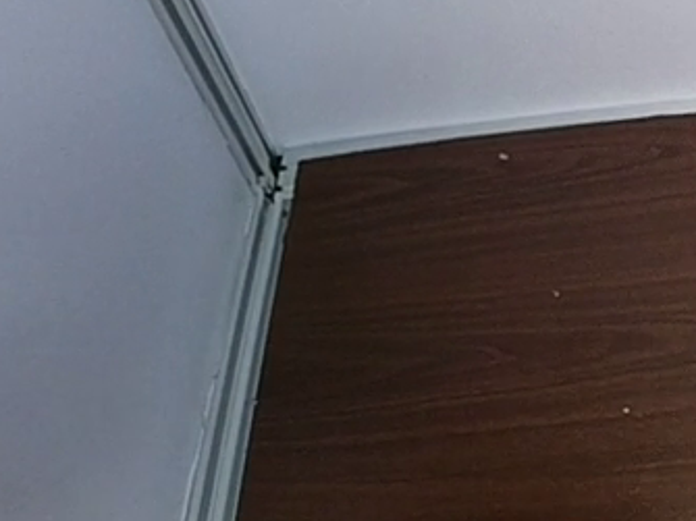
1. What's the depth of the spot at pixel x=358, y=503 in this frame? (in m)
The spot at pixel x=358, y=503 lies at roughly 0.456 m from the camera.
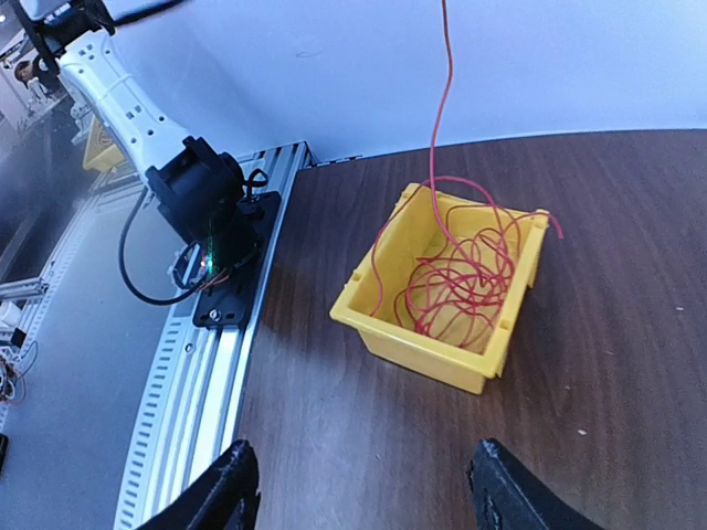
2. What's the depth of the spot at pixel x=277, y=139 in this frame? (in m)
The spot at pixel x=277, y=139 lies at roughly 0.557 m from the camera.
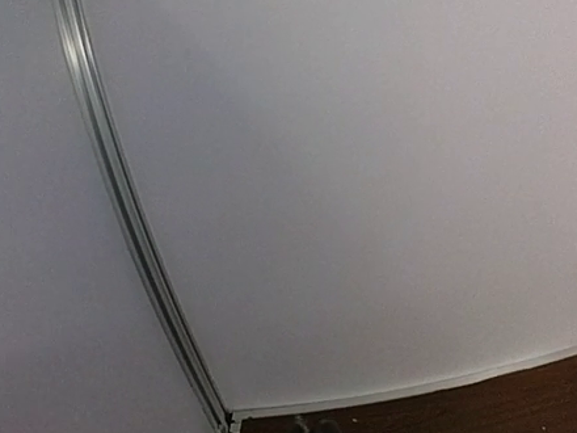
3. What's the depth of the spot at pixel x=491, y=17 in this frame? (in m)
The spot at pixel x=491, y=17 lies at roughly 0.493 m from the camera.
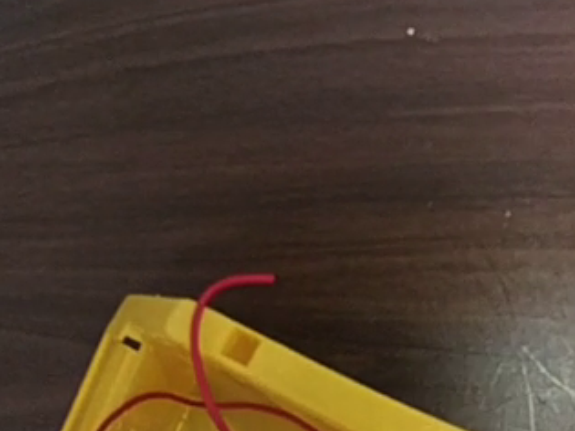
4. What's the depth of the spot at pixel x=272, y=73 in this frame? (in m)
The spot at pixel x=272, y=73 lies at roughly 0.250 m from the camera.
